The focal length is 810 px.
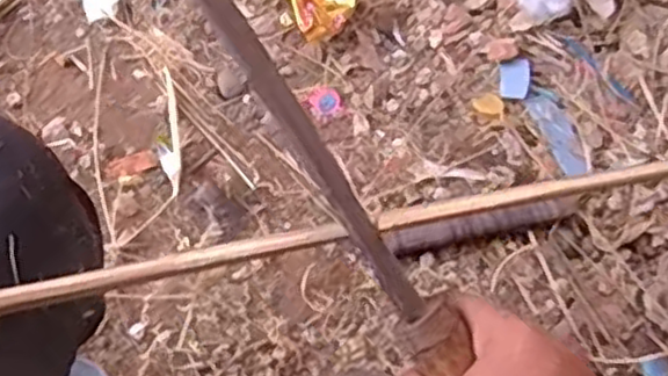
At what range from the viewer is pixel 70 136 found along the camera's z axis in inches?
34.07

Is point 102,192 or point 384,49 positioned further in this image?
point 384,49

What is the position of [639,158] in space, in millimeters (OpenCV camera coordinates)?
(355, -36, 992)

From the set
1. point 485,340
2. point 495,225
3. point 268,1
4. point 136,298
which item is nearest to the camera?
point 485,340

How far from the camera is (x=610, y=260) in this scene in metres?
0.943

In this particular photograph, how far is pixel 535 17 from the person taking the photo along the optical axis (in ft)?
3.392

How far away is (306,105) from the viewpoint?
96.7 cm

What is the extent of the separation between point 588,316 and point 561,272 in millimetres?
53

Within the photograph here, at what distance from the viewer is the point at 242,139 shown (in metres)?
0.922

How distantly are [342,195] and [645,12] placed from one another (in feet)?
2.577

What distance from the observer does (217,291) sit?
32.80 inches

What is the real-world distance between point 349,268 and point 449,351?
483 mm

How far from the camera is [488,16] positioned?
1049 mm

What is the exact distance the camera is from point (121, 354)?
790 mm

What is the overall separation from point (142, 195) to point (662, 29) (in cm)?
67.3

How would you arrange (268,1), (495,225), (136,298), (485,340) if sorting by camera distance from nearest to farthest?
(485,340), (136,298), (495,225), (268,1)

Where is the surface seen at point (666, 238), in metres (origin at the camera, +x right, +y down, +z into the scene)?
(0.361, 0.053, 0.939)

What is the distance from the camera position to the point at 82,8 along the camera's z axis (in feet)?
3.153

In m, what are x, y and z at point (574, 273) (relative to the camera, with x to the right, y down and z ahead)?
(0.262, 0.092, 0.932)

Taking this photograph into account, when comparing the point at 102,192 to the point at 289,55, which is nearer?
the point at 102,192

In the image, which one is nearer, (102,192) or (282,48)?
(102,192)

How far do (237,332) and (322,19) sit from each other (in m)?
0.390

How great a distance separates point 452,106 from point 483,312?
1.991 ft
